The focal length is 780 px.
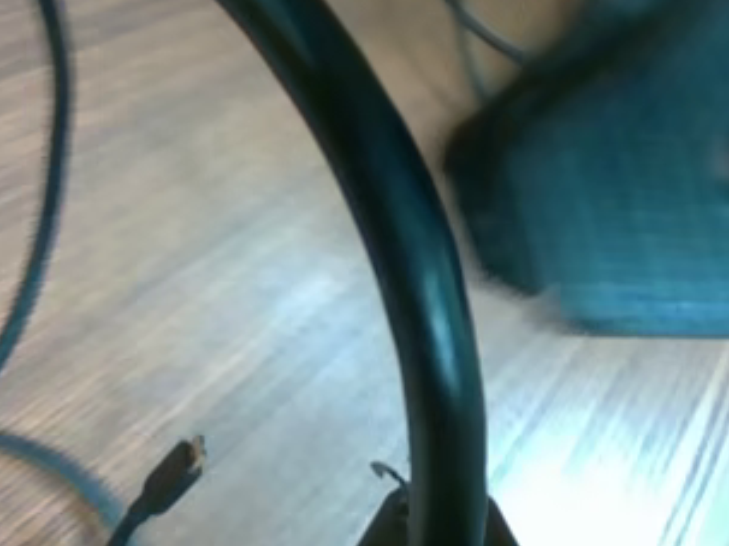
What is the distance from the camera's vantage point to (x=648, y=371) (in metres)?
0.489

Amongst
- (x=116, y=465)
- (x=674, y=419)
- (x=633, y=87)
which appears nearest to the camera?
(x=633, y=87)

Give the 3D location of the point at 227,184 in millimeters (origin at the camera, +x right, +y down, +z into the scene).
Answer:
(-60, -40, 359)

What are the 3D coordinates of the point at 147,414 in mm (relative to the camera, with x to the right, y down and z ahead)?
(-81, 54, 308)

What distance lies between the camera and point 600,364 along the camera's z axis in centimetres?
46.4

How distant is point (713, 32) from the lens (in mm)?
50

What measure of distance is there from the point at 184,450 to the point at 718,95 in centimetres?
28.8

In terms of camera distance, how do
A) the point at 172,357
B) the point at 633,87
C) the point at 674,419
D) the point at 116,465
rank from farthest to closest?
the point at 674,419, the point at 172,357, the point at 116,465, the point at 633,87

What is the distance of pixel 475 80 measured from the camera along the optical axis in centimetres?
48.0

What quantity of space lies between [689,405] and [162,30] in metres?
0.392

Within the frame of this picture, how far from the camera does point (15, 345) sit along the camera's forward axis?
290 mm

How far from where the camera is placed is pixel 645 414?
1.557 ft

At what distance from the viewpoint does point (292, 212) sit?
37.3cm

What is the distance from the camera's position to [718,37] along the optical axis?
5.0 cm

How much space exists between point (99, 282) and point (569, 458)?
26.1cm

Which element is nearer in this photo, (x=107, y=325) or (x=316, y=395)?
(x=107, y=325)

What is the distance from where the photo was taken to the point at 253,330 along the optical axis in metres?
0.343

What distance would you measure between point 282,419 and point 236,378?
0.086 feet

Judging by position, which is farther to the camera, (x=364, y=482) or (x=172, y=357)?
(x=364, y=482)

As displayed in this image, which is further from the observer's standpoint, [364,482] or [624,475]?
[624,475]

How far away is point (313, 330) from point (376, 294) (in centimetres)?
4.1

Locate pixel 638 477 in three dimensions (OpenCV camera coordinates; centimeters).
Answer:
(16.4, 12.2, 45.2)
